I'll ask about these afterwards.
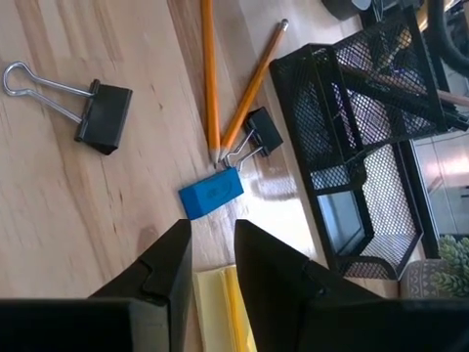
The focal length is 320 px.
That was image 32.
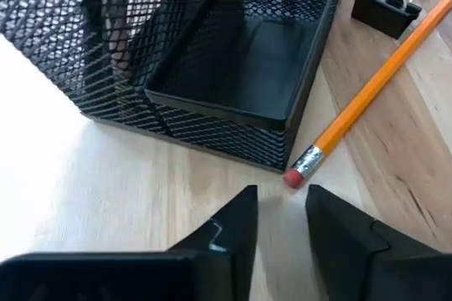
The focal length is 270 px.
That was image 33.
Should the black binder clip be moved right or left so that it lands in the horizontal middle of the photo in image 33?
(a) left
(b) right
(a) left
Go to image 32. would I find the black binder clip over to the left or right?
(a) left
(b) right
(a) left
